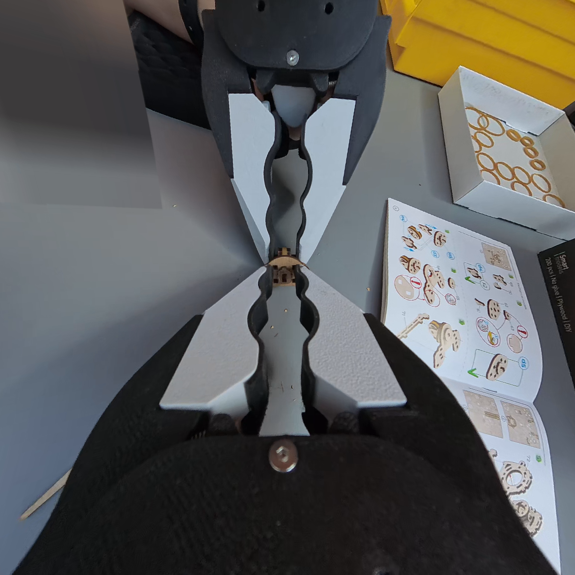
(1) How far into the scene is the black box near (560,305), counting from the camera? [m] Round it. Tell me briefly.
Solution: Depth: 0.23 m.
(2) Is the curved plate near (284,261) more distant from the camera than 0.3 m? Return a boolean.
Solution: False
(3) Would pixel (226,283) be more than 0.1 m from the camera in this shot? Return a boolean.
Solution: True
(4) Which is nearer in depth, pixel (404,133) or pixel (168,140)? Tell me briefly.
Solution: Pixel (168,140), I think.
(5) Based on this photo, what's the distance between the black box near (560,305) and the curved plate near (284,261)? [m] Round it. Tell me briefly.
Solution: Close to 0.28 m.
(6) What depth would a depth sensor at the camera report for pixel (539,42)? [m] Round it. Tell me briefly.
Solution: Close to 0.28 m.
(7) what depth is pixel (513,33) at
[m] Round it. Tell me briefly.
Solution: Looks like 0.28 m.
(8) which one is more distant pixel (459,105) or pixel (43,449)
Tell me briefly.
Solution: Pixel (459,105) is farther.
